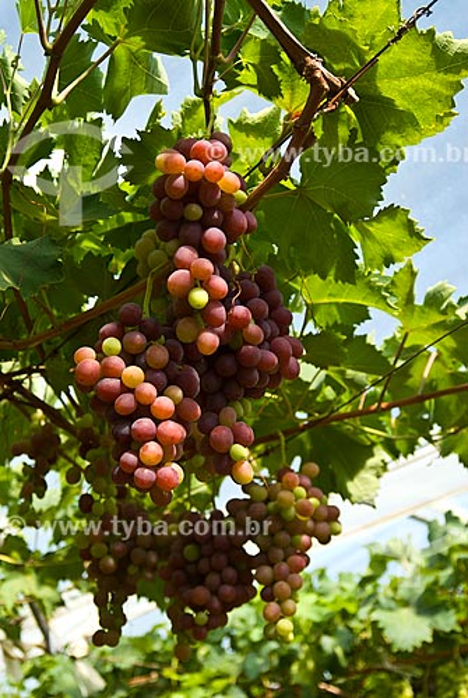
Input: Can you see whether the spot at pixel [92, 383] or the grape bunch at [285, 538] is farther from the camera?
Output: grape bunch at [285, 538]
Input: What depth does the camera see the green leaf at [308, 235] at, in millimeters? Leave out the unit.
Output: 1339
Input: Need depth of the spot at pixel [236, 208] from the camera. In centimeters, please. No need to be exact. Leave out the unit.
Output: 116
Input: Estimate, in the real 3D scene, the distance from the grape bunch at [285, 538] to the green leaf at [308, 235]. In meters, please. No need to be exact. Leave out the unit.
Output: 0.32
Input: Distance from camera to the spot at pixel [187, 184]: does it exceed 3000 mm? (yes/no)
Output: No
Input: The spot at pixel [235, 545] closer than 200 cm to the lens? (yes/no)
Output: Yes
